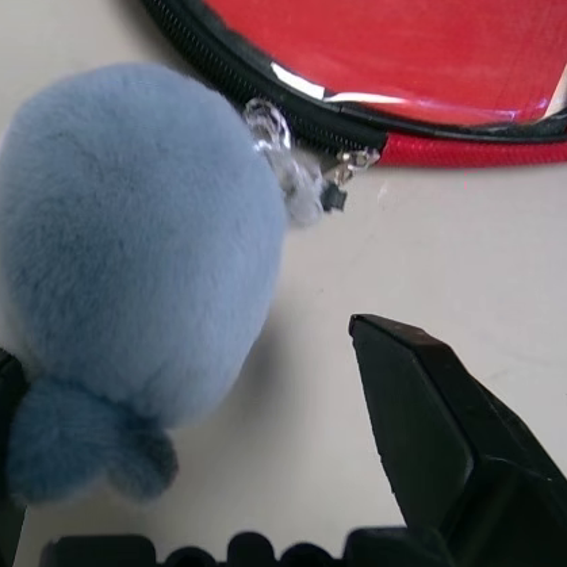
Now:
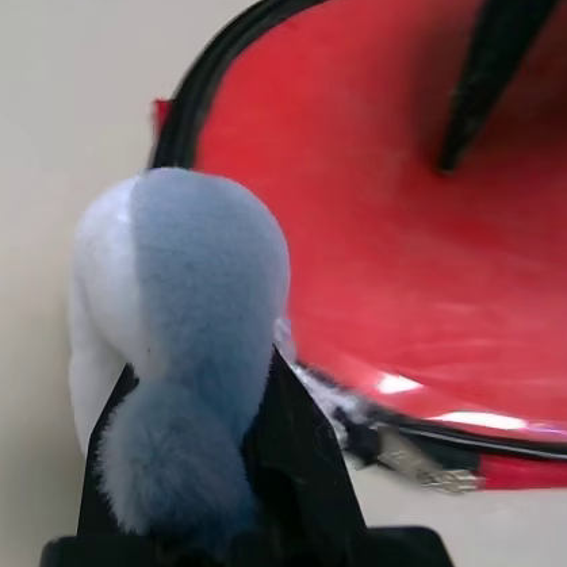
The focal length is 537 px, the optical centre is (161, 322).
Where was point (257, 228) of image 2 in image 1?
moved
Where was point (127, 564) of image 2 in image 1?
on the gripper
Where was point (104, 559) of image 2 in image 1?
on the gripper
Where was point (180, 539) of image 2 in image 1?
on the gripper
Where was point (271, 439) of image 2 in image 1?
on the gripper
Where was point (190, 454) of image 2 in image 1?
on the gripper
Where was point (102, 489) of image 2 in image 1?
on the gripper
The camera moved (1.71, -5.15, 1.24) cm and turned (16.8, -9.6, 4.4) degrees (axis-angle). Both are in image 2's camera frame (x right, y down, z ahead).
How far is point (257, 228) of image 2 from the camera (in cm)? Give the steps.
Match in image 1: it moved, so can't triangulate
Estimated depth ≈ 9.0 cm
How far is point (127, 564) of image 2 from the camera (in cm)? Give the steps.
Match in image 1: it moves with the camera, so can't triangulate
Estimated depth ≈ 6.1 cm
